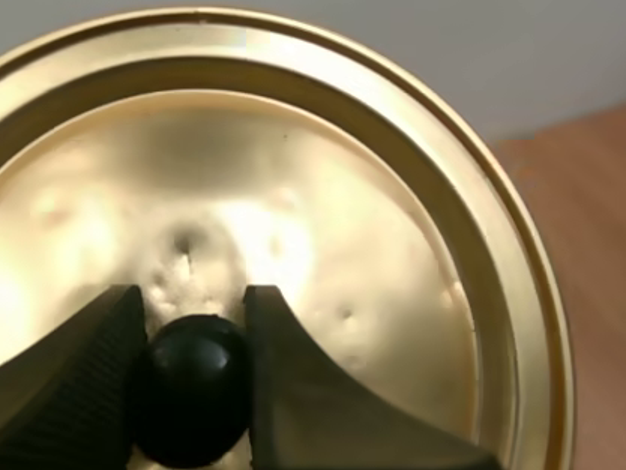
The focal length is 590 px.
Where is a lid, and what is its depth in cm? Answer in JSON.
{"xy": [191, 155], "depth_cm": 15.2}
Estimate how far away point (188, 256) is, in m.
0.146
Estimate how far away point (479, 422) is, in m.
0.139
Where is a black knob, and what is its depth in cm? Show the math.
Pixel: (188, 400)
Edges: (189, 316), (189, 467)
Apparent size = 467 - 316 = 151 px
Actual size ≈ 2.8 cm
Depth = focal length * actual size / apparent size = 590 * 2.8 / 151 = 10.9 cm
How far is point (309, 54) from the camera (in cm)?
15.0
